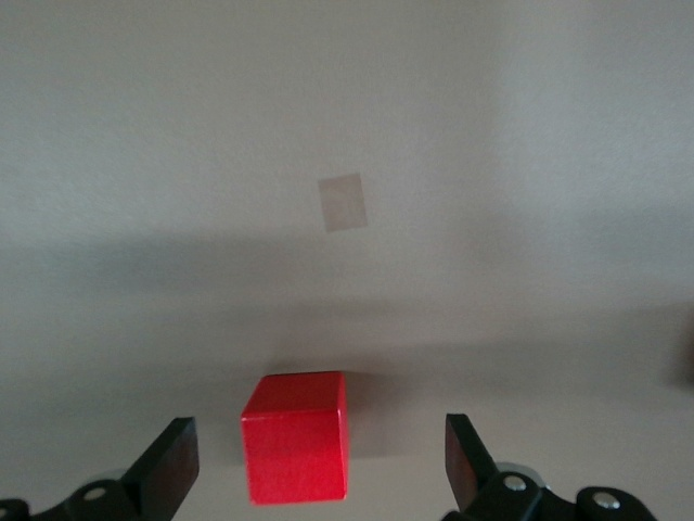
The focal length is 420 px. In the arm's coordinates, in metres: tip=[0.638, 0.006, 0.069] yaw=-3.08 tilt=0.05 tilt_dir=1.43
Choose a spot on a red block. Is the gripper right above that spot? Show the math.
Red block: pixel (295, 413)
Going straight down, the gripper lands at: (334, 353)
Offset right in the picture ≈ -0.016 m
Offset up in the picture ≈ -0.014 m
Picture right, in the arm's axes = (cos(yaw), sin(yaw)) = (cos(-3.08), sin(-3.08)) = (-0.998, -0.062)
Picture up, in the arm's axes = (-sin(yaw), cos(yaw)) = (0.062, -0.998)
Move = offset right × picture right + offset up × picture up = -0.016 × (-0.998, -0.062) + (-0.014) × (0.062, -0.998) = (0.015, 0.015) m
Goal = tip + move = (0.638, 0.006) + (0.015, 0.015) = (0.653, 0.021) m
Distance to move = √(0.015² + 0.015²) = 0.021 m
Lined up (within 0.02 m)? 0.021 ≥ 0.02, so no
